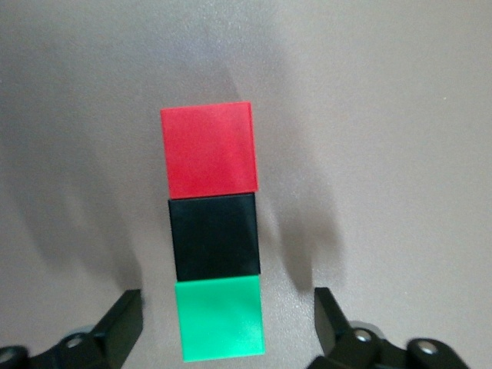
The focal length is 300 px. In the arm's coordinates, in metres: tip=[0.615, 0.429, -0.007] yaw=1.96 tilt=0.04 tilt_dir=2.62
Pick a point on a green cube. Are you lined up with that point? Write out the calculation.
Green cube: pixel (221, 317)
Going straight down, the gripper lands at: (228, 294)
Error right in the image ≈ -0.002 m
Error up in the image ≈ 0.011 m, ignoring height (the point only appears below the landing spot because of the viewpoint)
Image right, in the arm's axes = (cos(yaw), sin(yaw)) = (cos(1.96), sin(1.96)) = (-0.379, 0.925)
Image up, in the arm's axes = (-sin(yaw), cos(yaw)) = (-0.925, -0.379)
Move = error right × image right + error up × image up = -0.002 × (-0.379, 0.925) + 0.011 × (-0.925, -0.379) = (-0.009, -0.006) m
Goal = tip + move = (0.615, 0.429) + (-0.009, -0.006) = (0.606, 0.423) m
Length of the move = √((-0.009)² + (-0.006)²) = 0.011 m
Lined up (within 0.02 m)? 0.011 < 0.02, so yes
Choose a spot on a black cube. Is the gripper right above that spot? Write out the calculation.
Black cube: pixel (214, 237)
Going straight down, the gripper lands at: (228, 294)
Error right in the image ≈ -0.004 m
Error up in the image ≈ 0.044 m
Image right, in the arm's axes = (cos(yaw), sin(yaw)) = (cos(1.96), sin(1.96)) = (-0.379, 0.925)
Image up, in the arm's axes = (-sin(yaw), cos(yaw)) = (-0.925, -0.379)
Move = error right × image right + error up × image up = -0.004 × (-0.379, 0.925) + 0.044 × (-0.925, -0.379) = (-0.039, -0.020) m
Goal = tip + move = (0.615, 0.429) + (-0.039, -0.020) = (0.576, 0.409) m
Length of the move = √((-0.039)² + (-0.020)²) = 0.044 m
Lined up (within 0.02 m)? 0.044 ≥ 0.02, so no
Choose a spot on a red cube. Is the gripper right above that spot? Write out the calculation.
Red cube: pixel (209, 150)
Going straight down, the gripper lands at: (228, 294)
Error right in the image ≈ -0.005 m
Error up in the image ≈ 0.078 m
Image right, in the arm's axes = (cos(yaw), sin(yaw)) = (cos(1.96), sin(1.96)) = (-0.379, 0.925)
Image up, in the arm's axes = (-sin(yaw), cos(yaw)) = (-0.925, -0.379)
Move = error right × image right + error up × image up = -0.005 × (-0.379, 0.925) + 0.078 × (-0.925, -0.379) = (-0.070, -0.034) m
Goal = tip + move = (0.615, 0.429) + (-0.070, -0.034) = (0.545, 0.395) m
Length of the move = √((-0.070)² + (-0.034)²) = 0.078 m
Lined up (within 0.02 m)? 0.078 ≥ 0.02, so no
